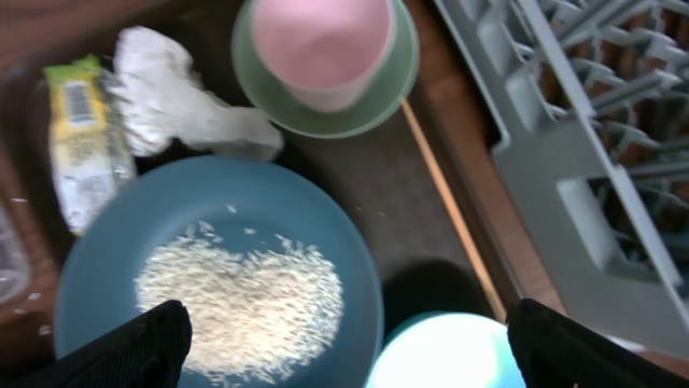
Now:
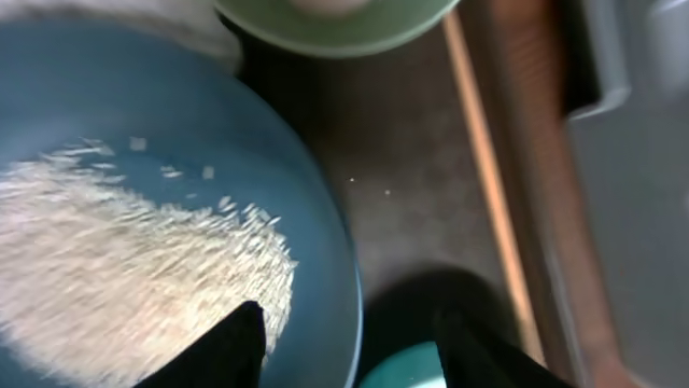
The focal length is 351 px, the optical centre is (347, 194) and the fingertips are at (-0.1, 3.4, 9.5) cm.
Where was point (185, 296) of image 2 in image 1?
[273, 306]
